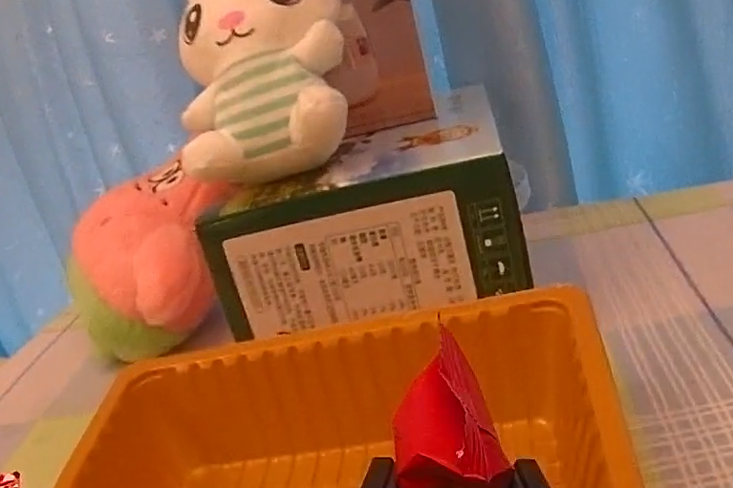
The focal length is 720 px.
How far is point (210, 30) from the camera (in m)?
0.435
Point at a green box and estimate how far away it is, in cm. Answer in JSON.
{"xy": [409, 220], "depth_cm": 43.4}
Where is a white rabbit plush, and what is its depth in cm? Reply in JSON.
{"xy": [261, 39], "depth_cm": 43.0}
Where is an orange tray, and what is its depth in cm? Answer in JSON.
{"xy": [213, 439], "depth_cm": 40.0}
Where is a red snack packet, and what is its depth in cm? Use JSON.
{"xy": [452, 465], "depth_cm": 12.3}
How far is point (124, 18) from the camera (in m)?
0.769
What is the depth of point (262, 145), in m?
0.438
